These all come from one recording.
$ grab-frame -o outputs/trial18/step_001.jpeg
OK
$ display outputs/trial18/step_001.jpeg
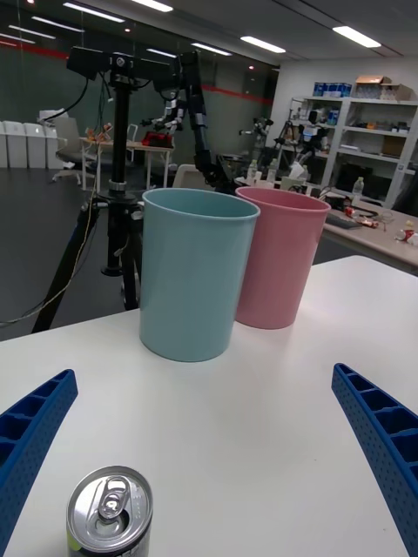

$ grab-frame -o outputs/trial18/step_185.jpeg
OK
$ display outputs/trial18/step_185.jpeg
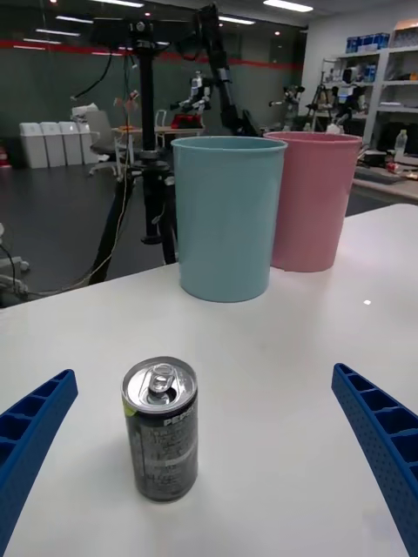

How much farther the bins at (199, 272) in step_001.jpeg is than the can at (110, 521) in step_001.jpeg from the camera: 9.1 inches.
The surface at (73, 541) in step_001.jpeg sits 7.7 inches from the camera.
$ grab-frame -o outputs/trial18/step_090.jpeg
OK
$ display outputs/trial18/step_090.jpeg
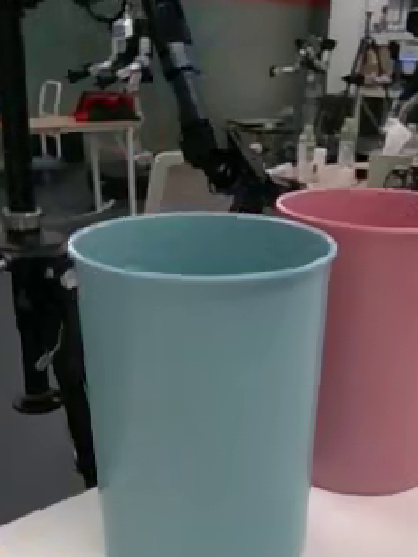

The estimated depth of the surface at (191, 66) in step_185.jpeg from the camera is 266.2 inches.
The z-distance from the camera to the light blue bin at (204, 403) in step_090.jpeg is 15.0 inches.
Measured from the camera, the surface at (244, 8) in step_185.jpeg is 252.0 inches away.
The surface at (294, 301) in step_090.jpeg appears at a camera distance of 15.0 inches.
